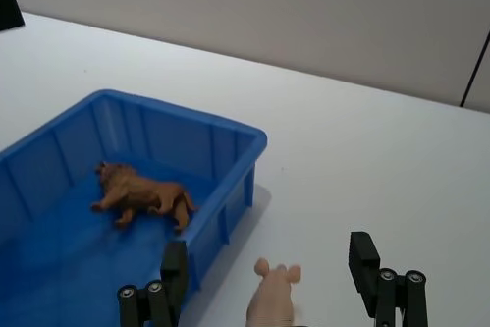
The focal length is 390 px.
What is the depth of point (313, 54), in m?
0.559
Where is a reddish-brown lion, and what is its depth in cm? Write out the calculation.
Position in the image: (142, 192)
Endpoints: (104, 193), (193, 203)
Apparent size = √((193 - 104)² + (203 - 193)²) = 90 px
True size ≈ 7.4 cm
Distance = focal length · true size / apparent size = 390 · 7.4 / 90 = 32.1 cm
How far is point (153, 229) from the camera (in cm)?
32.9
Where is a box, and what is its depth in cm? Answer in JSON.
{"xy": [237, 135], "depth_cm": 33.3}
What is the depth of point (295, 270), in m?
0.259
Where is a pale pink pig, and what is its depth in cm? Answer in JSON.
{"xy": [271, 297], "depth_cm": 23.5}
